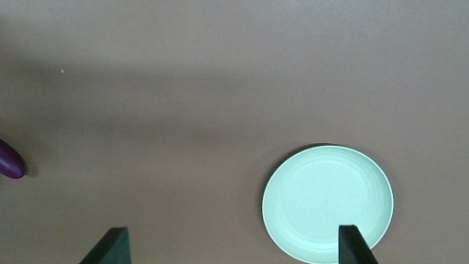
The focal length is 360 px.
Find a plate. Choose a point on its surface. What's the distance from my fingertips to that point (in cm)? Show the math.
Where the fingertips would meet: pixel (234, 232), depth ≈ 16.4 cm
Plate: pixel (330, 186), depth ≈ 62.1 cm
Forward = object depth - fingertip depth = 62.1 - 16.4 = 45.7 cm
Right of the fingertips ≈ 13.7 cm
Down from the fingertips ≈ 8.6 cm
Straight-line distance = √(forward² + right² + down²) = √(45.7² + 13.7² + 8.6²) = 48.5 cm
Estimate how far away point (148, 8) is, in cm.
57.1
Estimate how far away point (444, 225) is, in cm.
63.6
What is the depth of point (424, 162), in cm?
61.2
